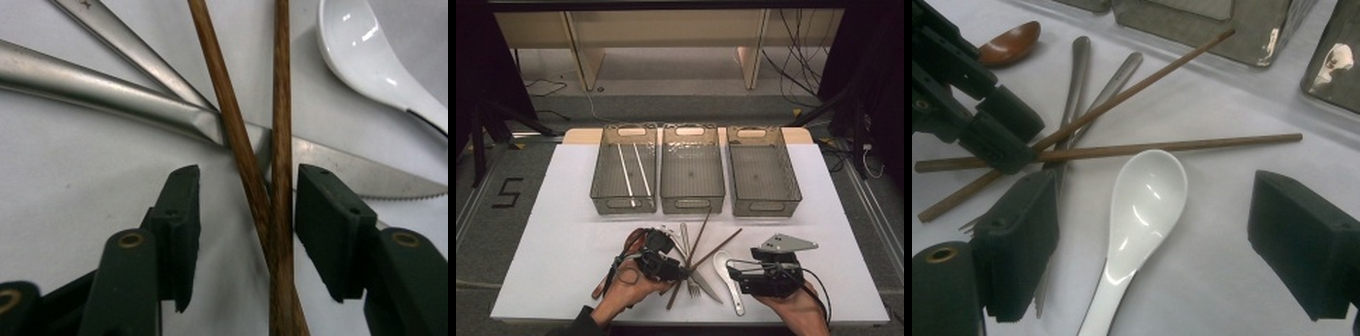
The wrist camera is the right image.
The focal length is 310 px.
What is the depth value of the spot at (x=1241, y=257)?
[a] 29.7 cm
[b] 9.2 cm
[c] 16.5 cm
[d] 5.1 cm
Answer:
c
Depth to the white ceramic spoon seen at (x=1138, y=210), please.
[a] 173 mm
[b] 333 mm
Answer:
a
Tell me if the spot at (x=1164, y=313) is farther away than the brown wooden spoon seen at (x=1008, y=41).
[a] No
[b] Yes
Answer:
a
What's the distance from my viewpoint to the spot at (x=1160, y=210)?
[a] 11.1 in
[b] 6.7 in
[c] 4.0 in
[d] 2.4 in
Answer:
b
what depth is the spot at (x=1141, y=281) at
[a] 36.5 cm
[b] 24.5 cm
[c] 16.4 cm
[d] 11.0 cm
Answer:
c
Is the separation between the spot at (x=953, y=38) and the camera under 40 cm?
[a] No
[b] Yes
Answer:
b
